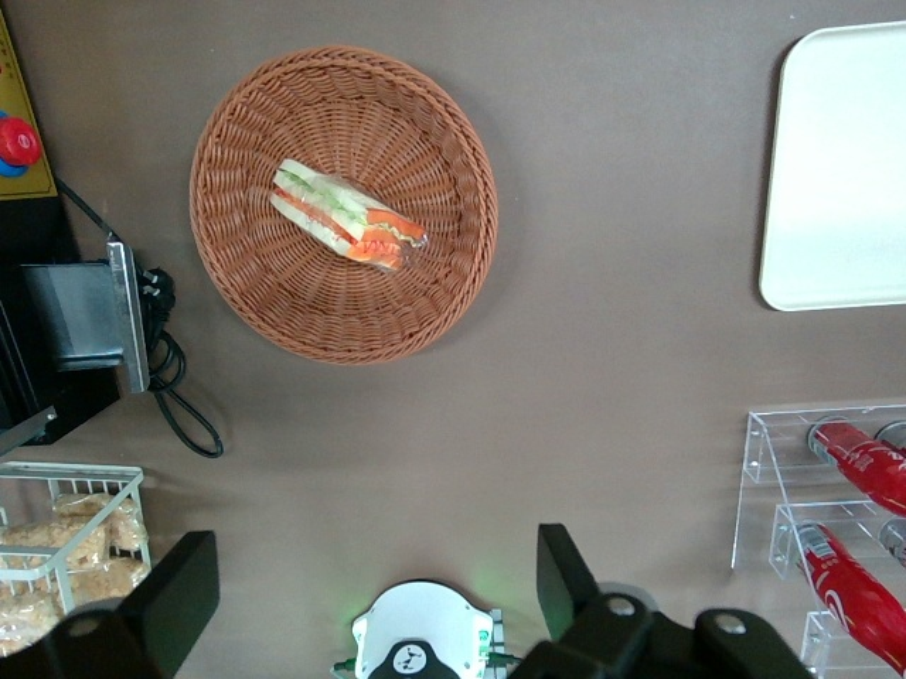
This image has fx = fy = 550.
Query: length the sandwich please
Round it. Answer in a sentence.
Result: Tip to tip, the sandwich measures about 0.14 metres.
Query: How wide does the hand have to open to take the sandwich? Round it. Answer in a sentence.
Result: To fit around the sandwich, the fingers should spread 0.05 metres.
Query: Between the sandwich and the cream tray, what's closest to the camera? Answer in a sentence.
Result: The sandwich and the cream tray differ in depth, and the closer of them is the sandwich.
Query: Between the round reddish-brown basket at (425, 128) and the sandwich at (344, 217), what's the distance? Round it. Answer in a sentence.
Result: The real-world distance between the round reddish-brown basket and the sandwich is approximately 0.14 metres.
